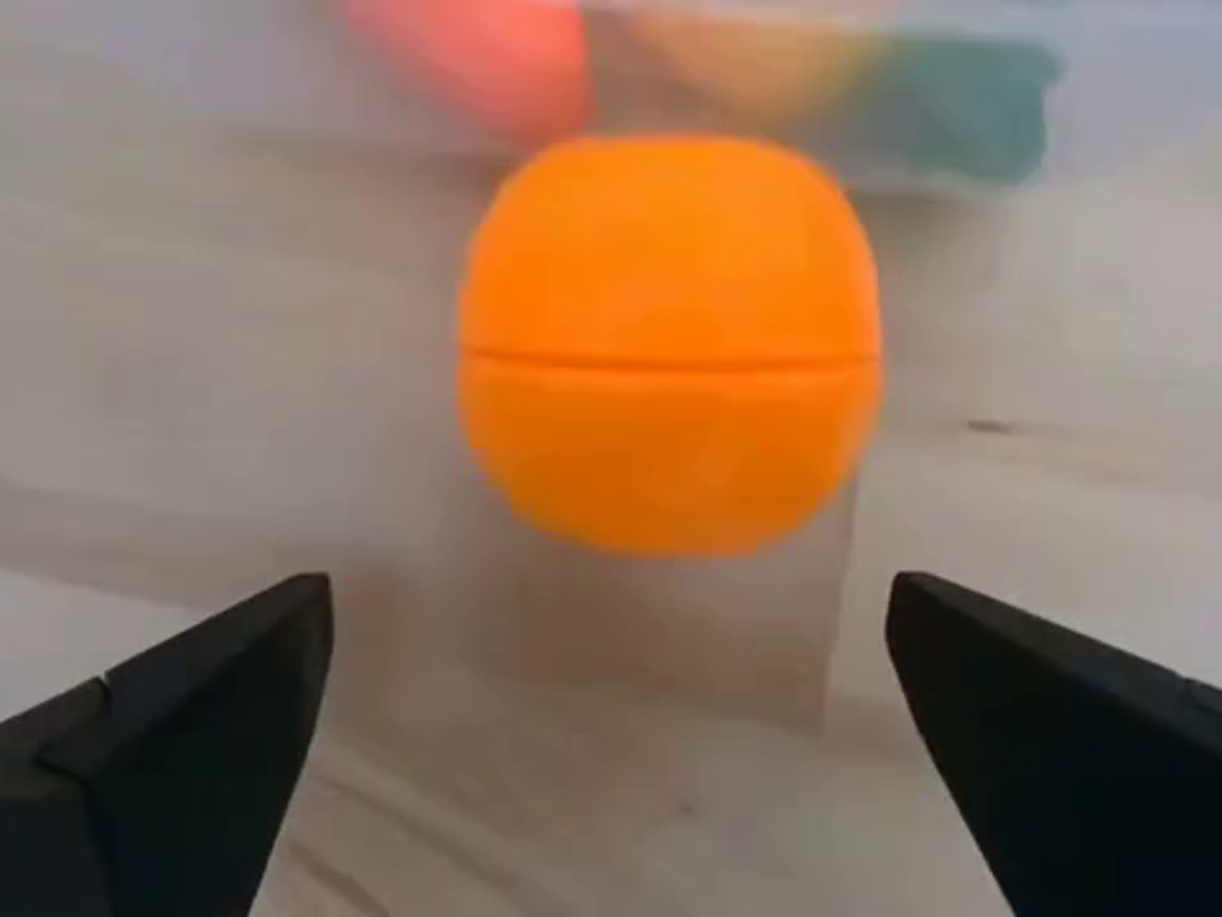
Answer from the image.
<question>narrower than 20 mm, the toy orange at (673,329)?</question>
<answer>No.</answer>
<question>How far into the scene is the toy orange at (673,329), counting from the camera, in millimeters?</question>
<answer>89 mm.</answer>
